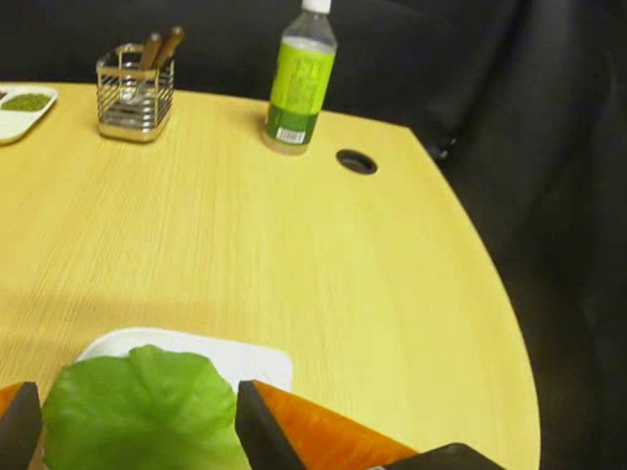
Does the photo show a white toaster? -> no
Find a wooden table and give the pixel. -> (137, 225)
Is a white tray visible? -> yes
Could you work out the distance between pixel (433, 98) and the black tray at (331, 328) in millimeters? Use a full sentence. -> I can't tell, because I don't see any black tray.
